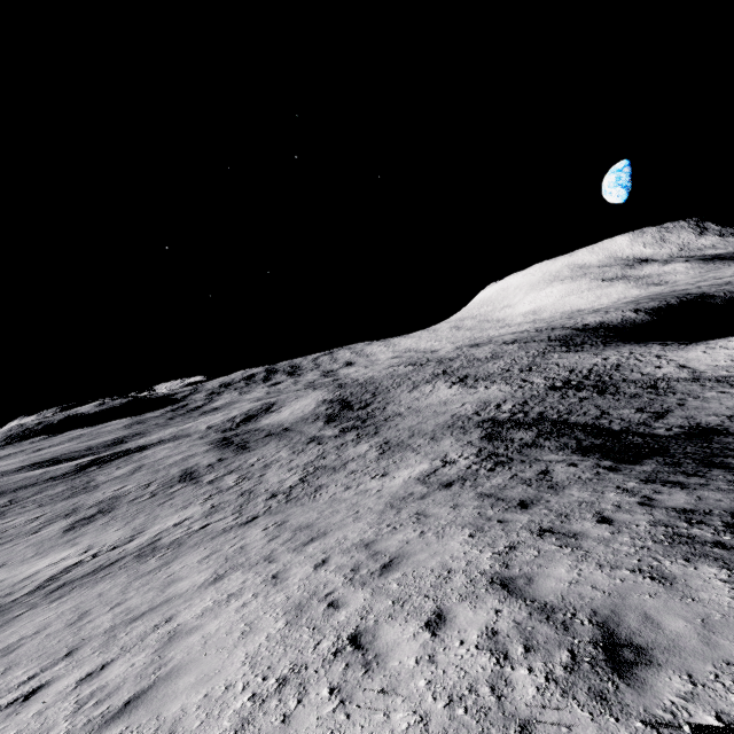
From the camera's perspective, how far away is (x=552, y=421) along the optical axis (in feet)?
82.0

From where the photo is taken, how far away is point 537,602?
177 inches

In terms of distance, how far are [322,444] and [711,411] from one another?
26831mm

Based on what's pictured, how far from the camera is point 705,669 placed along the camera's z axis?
2965 millimetres

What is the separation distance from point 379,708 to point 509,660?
4.39ft

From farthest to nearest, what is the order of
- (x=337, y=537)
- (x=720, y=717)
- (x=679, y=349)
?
(x=679, y=349) > (x=337, y=537) > (x=720, y=717)

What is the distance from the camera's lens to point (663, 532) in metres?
5.71

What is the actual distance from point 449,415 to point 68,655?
101ft

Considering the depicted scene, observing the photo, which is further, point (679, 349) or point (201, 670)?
point (679, 349)

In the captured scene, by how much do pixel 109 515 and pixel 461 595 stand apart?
28181 millimetres

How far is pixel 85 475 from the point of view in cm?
4453

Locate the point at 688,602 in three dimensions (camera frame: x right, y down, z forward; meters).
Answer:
(3.37, 2.47, 3.84)

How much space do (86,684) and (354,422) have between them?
37.5m

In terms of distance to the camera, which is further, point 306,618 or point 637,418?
point 637,418

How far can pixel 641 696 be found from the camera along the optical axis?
112 inches

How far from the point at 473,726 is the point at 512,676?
65cm

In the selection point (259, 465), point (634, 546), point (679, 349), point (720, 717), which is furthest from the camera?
point (679, 349)

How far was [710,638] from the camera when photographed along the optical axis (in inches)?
129

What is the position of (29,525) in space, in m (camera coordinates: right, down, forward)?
(-25.24, 11.87, 27.42)

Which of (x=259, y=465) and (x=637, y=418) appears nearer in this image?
(x=637, y=418)

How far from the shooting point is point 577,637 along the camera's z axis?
12.1 ft

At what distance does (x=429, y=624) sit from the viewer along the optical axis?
461 cm

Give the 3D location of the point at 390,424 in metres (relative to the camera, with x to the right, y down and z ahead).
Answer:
(2.31, 5.70, 36.09)
